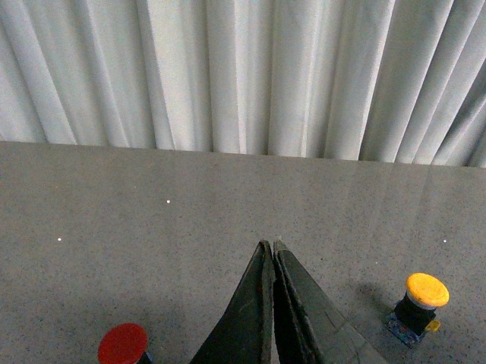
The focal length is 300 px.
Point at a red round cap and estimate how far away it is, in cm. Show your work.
Position in the image: (124, 344)
Edges: (100, 343), (147, 343)
Apparent span = 147 - 100 = 47 px
Real span: about 3.6 cm
Depth = focal length * real span / apparent span = 300 * 3.6 / 47 = 23.0 cm
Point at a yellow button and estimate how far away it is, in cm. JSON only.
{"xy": [417, 308], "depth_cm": 28.8}
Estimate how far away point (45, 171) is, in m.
0.640
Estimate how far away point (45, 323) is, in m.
0.334
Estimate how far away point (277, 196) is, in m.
0.567
